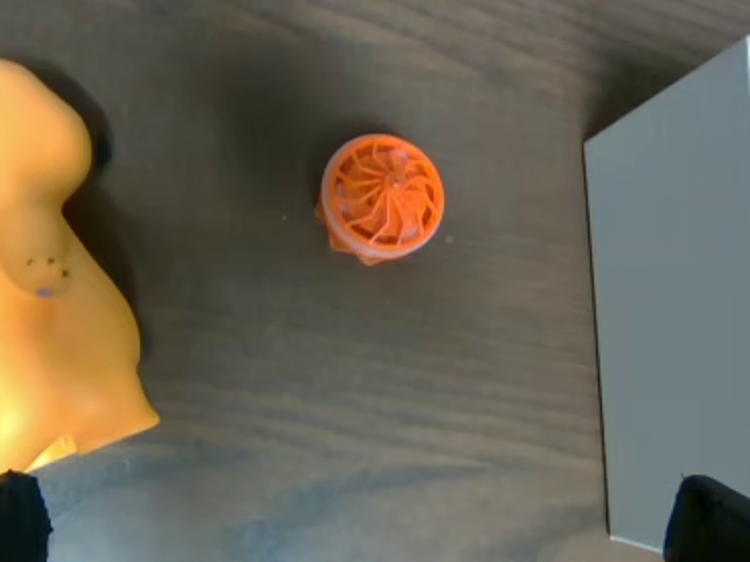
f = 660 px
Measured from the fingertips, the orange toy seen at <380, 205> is 181 mm away.
